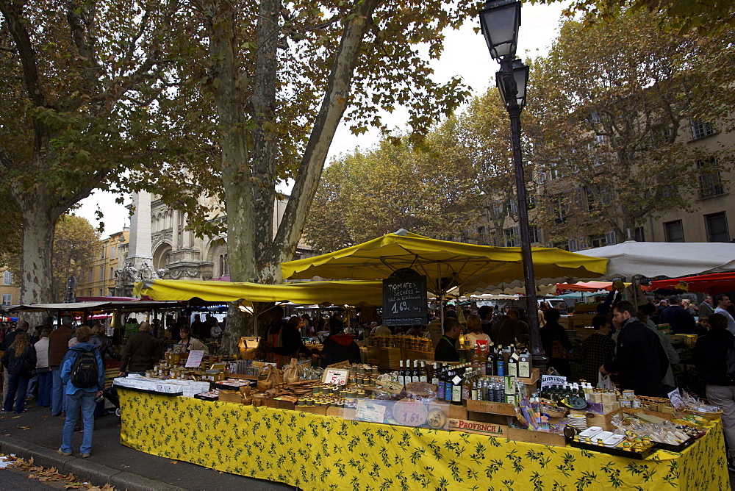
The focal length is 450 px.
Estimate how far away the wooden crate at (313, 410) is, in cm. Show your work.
Edges: (294, 409), (326, 410)
True size ≈ 33.4 cm
Size in pixels = √((326 - 294)² + (410 - 409)²) = 32 px
Distance from the camera = focal length × true size / size in pixels = 450 × 33.4 / 32 = 469.7 cm
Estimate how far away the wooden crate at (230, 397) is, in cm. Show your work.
Edges: (218, 395), (242, 397)
True size ≈ 29.3 cm
Size in pixels = √((242 - 218)² + (397 - 395)²) = 24 px
Distance from the camera = focal length × true size / size in pixels = 450 × 29.3 / 24 = 549.4 cm
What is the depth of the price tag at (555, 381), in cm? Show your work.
Edges: (541, 381), (567, 382)
True size ≈ 25.5 cm
Size in pixels = √((567 - 541)² + (382 - 381)²) = 26 px
Distance from the camera = focal length × true size / size in pixels = 450 × 25.5 / 26 = 441.3 cm
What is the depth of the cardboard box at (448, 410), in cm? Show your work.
Edges: (428, 408), (467, 412)
True size ≈ 34.4 cm
Size in pixels = √((467 - 428)² + (412 - 408)²) = 39 px
Distance from the camera = focal length × true size / size in pixels = 450 × 34.4 / 39 = 396.9 cm
